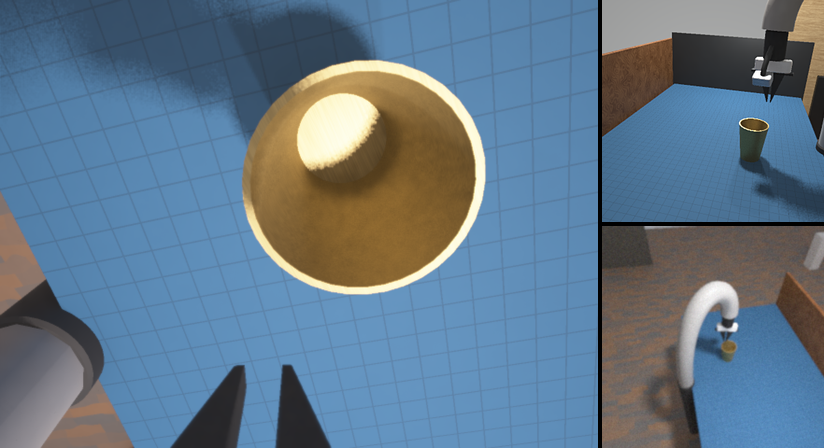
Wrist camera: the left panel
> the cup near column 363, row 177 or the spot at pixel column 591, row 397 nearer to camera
The cup near column 363, row 177
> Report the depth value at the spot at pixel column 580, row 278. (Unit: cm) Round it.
Approx. 28 cm
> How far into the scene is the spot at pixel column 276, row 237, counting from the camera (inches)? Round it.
Approx. 6 in
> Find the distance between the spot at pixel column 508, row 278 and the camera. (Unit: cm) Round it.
Approx. 28 cm
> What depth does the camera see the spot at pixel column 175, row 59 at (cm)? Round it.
Approx. 23 cm
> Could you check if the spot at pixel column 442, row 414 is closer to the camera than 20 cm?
No
